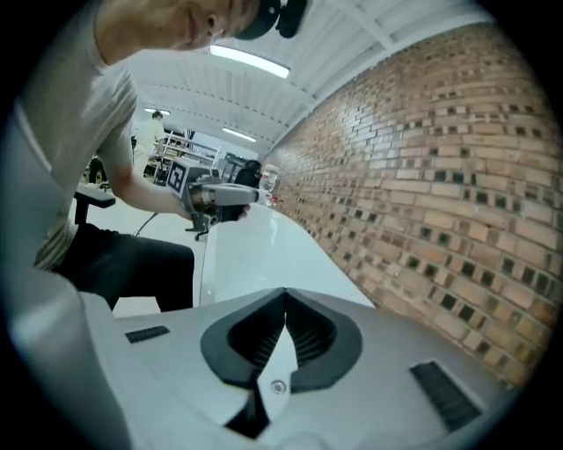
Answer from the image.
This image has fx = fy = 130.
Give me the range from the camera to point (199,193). Maybe 21.5 centimeters.
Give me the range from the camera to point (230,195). Maybe 22.2 centimeters.
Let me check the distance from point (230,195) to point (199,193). Looks like 6.1 centimeters.
